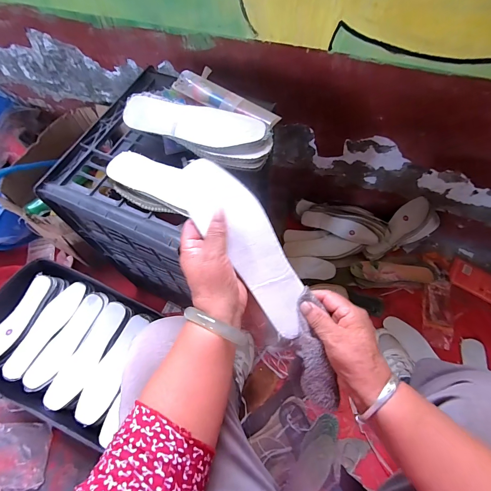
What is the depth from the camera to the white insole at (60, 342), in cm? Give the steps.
Edge pixels: (102, 295), (26, 391)
Physical size parallel to the image plane ≈ 28.2 cm
Apparent size = √((102 − 26)² + (391 − 295)²) = 122 px
Focal length ≈ 300 px
Depth = focal length × physical size / apparent size = 300 × 28.2 / 122 = 69.3 cm
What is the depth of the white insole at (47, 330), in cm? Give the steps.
Edge pixels: (82, 283), (3, 378)
Physical size parallel to the image plane ≈ 28.5 cm
Apparent size = √((82 − 3)² + (378 − 283)²) = 124 px
Depth = focal length × physical size / apparent size = 300 × 28.5 / 124 = 69.0 cm
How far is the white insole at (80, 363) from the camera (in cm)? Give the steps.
Edge pixels: (122, 303), (51, 409)
Physical size parallel to the image plane ≈ 27.6 cm
Apparent size = √((122 − 51)² + (409 − 303)²) = 128 px
Depth = focal length × physical size / apparent size = 300 × 27.6 / 128 = 64.7 cm
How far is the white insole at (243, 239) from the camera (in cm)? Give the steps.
Edge pixels: (182, 169), (299, 322)
Physical size parallel to the image plane ≈ 22.0 cm
Apparent size = √((299 − 182)² + (322 − 169)²) = 193 px
Depth = focal length × physical size / apparent size = 300 × 22.0 / 193 = 34.2 cm
